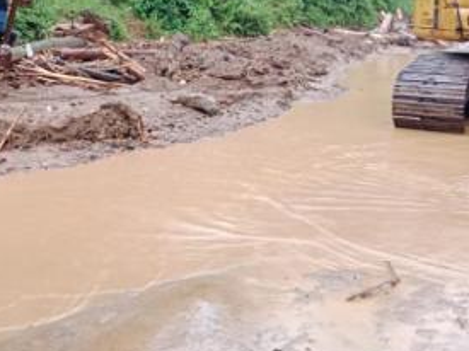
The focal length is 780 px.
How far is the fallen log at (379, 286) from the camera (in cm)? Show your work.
Edge pixels: (348, 301), (391, 262)
True span: about 34.2 cm
Span in pixels = sqrt((391 - 348)^2 + (301 - 262)^2) = 58 px
Depth = focal length * true span / span in pixels = 780 * 34.2 / 58 = 459.9 cm
